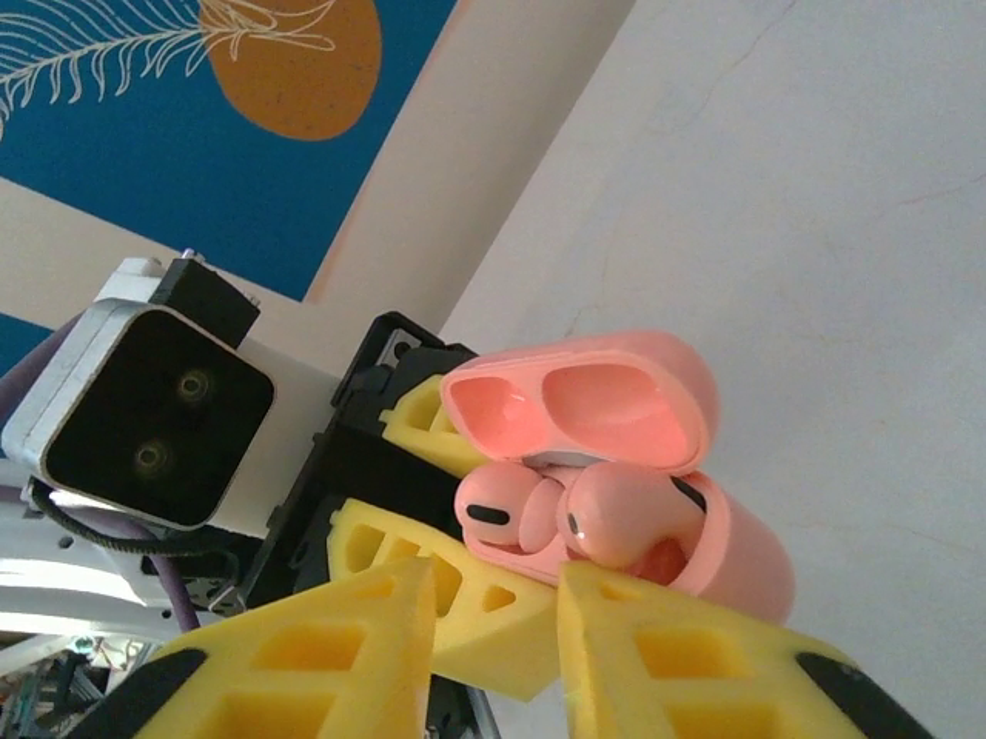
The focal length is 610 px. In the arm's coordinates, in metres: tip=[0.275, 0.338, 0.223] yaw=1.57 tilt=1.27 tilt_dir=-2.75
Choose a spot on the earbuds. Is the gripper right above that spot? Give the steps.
Earbuds: pixel (623, 514)
Where the gripper would land: (541, 595)
Offset right in the picture ≈ 0.024 m
Offset up in the picture ≈ 0.005 m
Picture right, in the arm's axes = (cos(yaw), sin(yaw)) = (cos(1.57), sin(1.57)) = (0.001, 1.000)
Picture up, in the arm's axes = (-sin(yaw), cos(yaw)) = (-1.000, 0.001)
Move = offset right × picture right + offset up × picture up = 0.024 × (0.001, 1.000) + 0.005 × (-1.000, 0.001) = (-0.005, 0.024) m
Target = tip + move = (0.275, 0.338) + (-0.005, 0.024) = (0.270, 0.362) m
Distance to move = √((-0.005)² + 0.024²) = 0.025 m
Lined up (within 0.02 m)? 0.025 ≥ 0.02, so no
